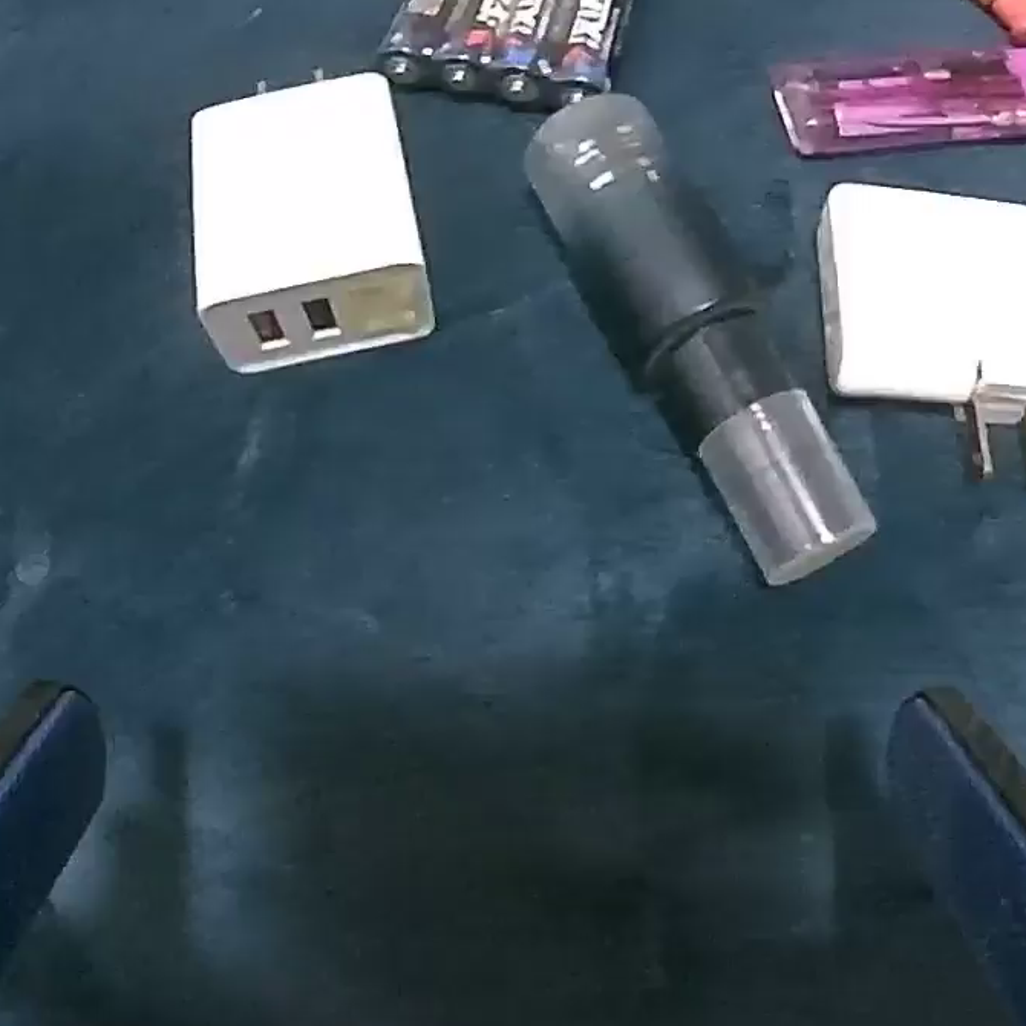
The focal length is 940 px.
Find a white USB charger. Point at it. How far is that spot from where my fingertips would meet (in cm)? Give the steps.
Where the fingertips would meet: at (499, 673), depth ≈ 13.1 cm
White USB charger: at (303, 221), depth ≈ 15.9 cm
Ahead = object depth − fingertip depth = 15.9 − 13.1 = 2.8 cm
Right of the fingertips ≈ -3.4 cm
Down from the fingertips ≈ -7.1 cm
Total distance = √(ahead² + right² + down²) = √(2.8² + (-3.4)² + (-7.1)²) = 8.4 cm
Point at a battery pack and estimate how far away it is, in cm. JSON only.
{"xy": [510, 20], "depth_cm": 19.4}
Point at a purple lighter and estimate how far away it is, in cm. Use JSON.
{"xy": [930, 97], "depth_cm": 18.4}
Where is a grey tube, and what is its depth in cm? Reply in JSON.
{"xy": [682, 310], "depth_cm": 15.3}
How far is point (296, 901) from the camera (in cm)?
13.3
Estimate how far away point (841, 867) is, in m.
0.131
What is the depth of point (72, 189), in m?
0.189
